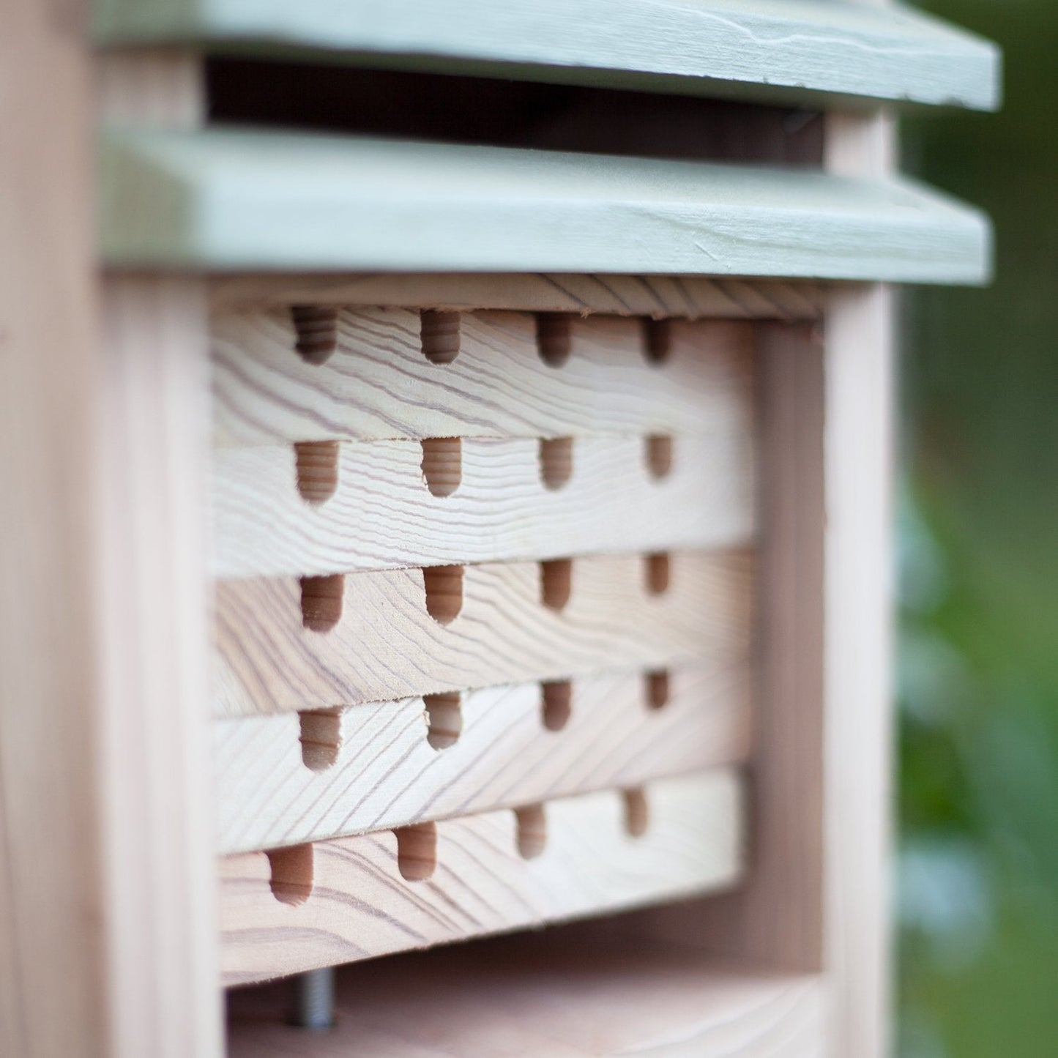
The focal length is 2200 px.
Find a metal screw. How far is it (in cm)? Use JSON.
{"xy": [314, 1000], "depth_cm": 41.4}
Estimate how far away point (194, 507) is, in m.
0.337
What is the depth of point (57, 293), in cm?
33.4
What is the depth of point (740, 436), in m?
0.444
